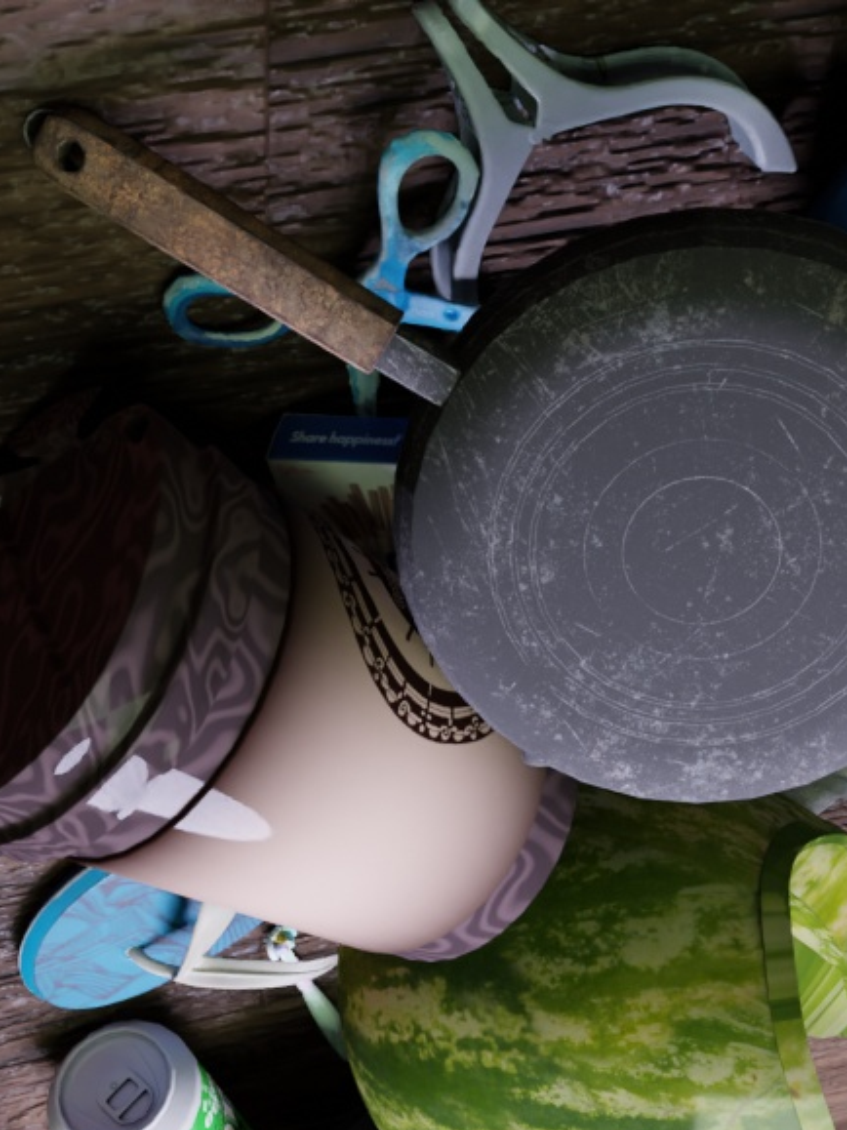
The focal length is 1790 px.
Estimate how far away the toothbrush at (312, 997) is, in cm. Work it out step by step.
Edge pixels: (265, 940), (345, 1053)
Physical size across the view ≈ 7.9 cm
Size in the image = sqrt((345 - 265)^2 + (1053 - 940)^2) = 138 px
Distance from the camera = focal length * physical size / size in the image = 1790 * 7.9 / 138 = 102.5 cm
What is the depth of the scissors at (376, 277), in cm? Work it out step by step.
Edge pixels: (181, 339), (471, 154)
Physical size across the view ≈ 12.3 cm
Size in the image = sqrt((471 - 181)^2 + (339 - 154)^2) = 344 px
Distance from the camera = focal length * physical size / size in the image = 1790 * 12.3 / 344 = 64.0 cm
